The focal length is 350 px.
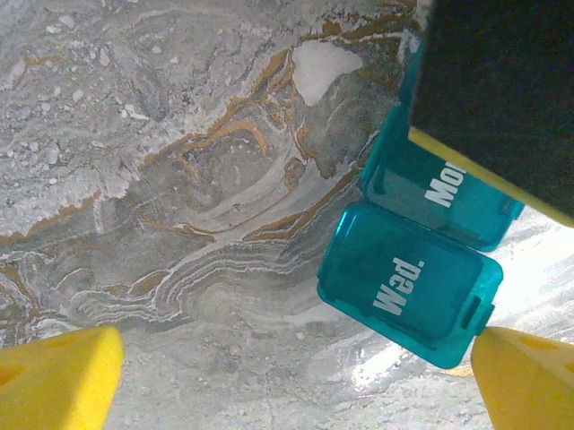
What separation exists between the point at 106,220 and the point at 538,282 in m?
0.148

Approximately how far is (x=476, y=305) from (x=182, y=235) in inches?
3.62

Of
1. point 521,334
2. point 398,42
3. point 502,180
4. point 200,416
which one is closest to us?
point 502,180

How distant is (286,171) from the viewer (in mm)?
116

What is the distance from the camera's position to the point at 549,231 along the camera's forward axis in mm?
111

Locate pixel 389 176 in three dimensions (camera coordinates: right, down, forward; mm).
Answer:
(25, -10, 90)

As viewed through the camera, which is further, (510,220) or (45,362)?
(510,220)

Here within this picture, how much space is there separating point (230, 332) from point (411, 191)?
0.079 meters

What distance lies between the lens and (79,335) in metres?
0.081

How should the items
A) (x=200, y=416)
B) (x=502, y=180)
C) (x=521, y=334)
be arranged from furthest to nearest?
1. (x=200, y=416)
2. (x=521, y=334)
3. (x=502, y=180)

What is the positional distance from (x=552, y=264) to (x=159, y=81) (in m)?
0.142

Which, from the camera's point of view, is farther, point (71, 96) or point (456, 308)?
point (71, 96)

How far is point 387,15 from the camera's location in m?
0.107

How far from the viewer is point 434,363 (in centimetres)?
8.6

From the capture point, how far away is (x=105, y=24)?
115mm

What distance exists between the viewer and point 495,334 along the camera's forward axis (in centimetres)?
8.4

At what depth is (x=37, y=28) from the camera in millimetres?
117

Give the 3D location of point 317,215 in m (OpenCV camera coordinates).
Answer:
(0.009, 0.000, 0.117)

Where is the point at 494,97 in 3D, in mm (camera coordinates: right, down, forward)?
(24, -14, 42)

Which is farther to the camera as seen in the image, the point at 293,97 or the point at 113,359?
the point at 293,97

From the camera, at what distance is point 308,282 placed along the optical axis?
0.120m

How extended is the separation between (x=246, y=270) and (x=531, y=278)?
94 mm

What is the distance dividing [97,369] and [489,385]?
9.5 cm
